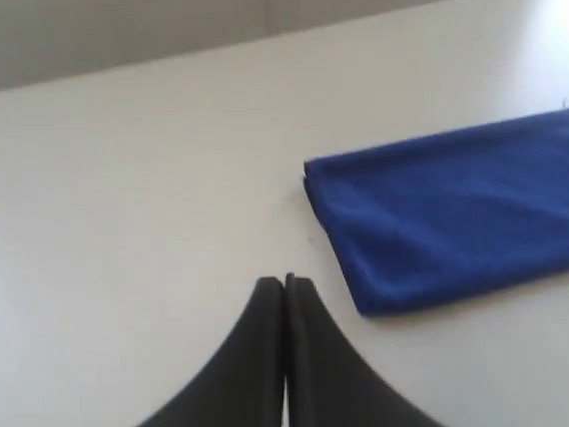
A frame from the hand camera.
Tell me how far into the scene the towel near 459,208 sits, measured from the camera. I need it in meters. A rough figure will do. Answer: Somewhere near 0.43m.
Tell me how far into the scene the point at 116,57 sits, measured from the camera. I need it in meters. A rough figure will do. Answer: Somewhere near 0.68m.
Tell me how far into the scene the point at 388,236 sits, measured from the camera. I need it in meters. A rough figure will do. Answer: Somewhere near 0.41m.
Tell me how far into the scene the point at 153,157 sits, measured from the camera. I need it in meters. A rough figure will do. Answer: Somewhere near 0.51m.
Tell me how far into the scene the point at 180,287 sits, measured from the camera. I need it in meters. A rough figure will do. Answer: Somewhere near 0.40m.
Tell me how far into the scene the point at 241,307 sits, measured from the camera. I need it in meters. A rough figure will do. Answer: Somewhere near 0.38m.
